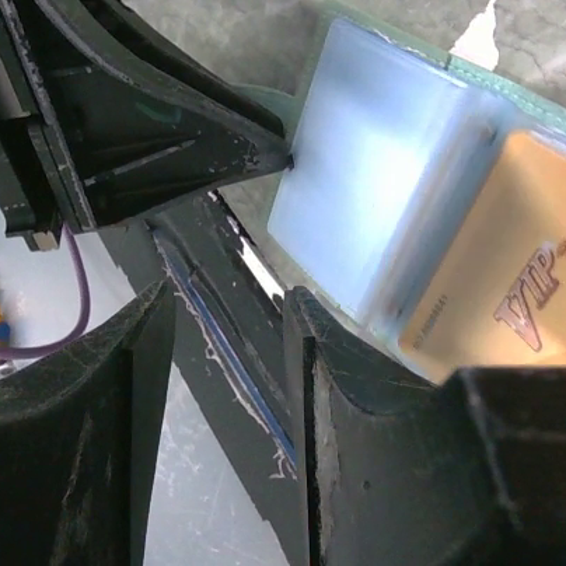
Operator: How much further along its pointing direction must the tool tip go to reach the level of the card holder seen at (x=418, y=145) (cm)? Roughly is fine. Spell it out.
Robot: Five centimetres
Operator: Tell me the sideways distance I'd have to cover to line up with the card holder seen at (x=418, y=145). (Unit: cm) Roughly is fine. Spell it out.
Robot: Right six centimetres
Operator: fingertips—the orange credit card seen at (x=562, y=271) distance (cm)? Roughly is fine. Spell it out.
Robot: Nine centimetres
